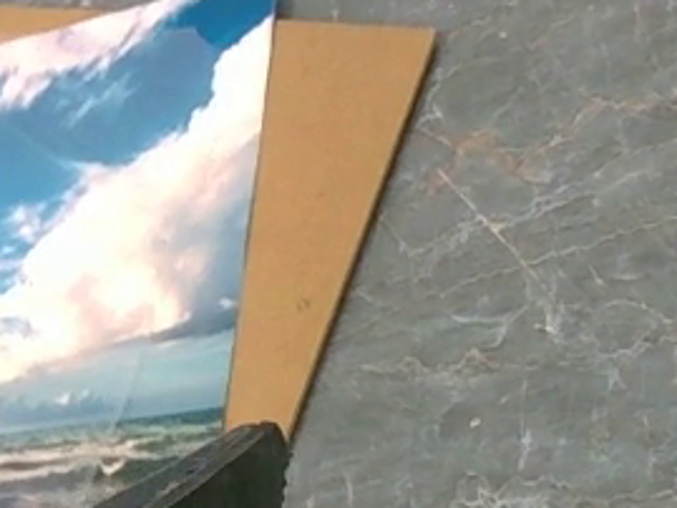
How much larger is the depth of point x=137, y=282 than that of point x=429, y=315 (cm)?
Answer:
About 7.1 cm
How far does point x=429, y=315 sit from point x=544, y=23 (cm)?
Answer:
About 11.7 cm
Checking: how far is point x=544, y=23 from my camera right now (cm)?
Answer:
About 39.8 cm
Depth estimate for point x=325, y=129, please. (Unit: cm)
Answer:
About 42.5 cm
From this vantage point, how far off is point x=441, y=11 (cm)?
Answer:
About 42.7 cm
